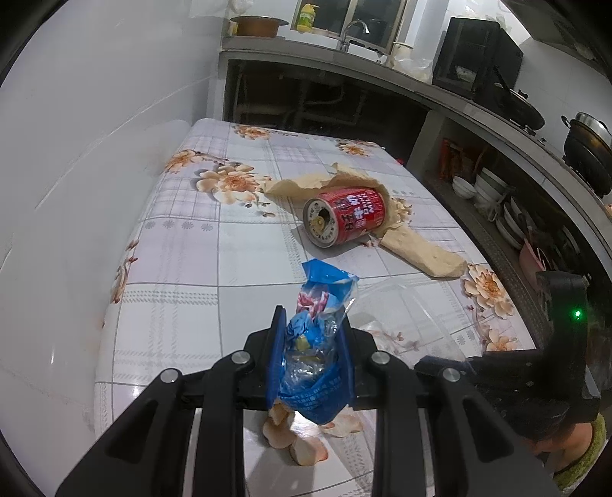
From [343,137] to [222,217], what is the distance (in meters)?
1.303

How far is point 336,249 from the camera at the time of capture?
0.286m

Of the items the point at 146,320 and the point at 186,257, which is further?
the point at 186,257

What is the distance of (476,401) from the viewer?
45 mm

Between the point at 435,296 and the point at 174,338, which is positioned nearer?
the point at 174,338

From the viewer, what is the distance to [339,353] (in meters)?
0.089

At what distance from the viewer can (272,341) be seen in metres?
0.085

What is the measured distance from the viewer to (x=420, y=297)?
26.0cm

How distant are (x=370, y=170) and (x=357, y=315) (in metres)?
0.385

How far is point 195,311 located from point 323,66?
108.7 centimetres

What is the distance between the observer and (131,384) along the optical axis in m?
0.124

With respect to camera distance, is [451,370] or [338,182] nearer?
[451,370]

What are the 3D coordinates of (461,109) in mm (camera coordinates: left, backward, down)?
(-615, -640, -584)

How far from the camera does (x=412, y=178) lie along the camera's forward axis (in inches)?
21.01

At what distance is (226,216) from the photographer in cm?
28.5

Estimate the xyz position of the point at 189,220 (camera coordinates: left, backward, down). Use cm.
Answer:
(14.1, -25.8, -4.3)

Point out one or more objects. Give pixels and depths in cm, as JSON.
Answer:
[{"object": "crumpled blue wrapper", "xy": [318, 344], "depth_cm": 9.7}, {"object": "red can", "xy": [344, 218], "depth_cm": 24.4}, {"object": "tan paper bag", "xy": [421, 252], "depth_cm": 29.4}]

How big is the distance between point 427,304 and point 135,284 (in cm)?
32.0
